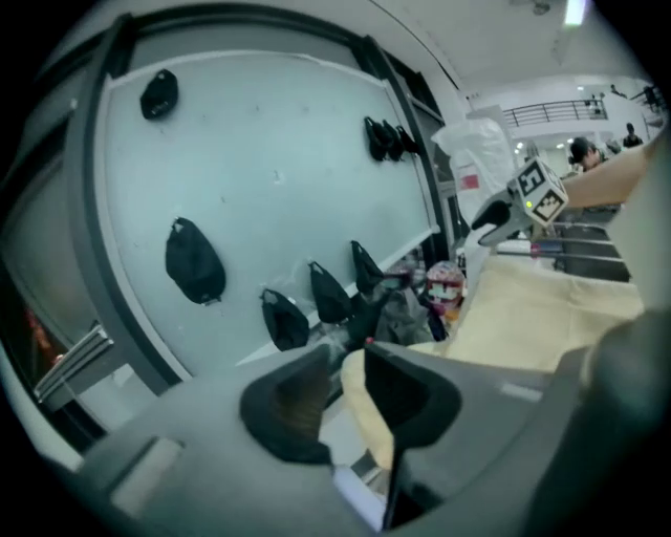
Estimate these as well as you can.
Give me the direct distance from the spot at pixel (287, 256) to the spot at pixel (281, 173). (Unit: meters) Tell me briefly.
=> Approximately 0.301 meters.
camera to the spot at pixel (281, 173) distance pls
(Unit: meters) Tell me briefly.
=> Looks like 0.497 meters.
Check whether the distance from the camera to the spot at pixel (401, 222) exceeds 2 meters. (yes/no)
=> no
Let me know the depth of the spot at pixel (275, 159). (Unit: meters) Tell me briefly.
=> About 0.477 meters.
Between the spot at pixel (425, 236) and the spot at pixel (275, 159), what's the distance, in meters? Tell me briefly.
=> Approximately 1.031 meters.
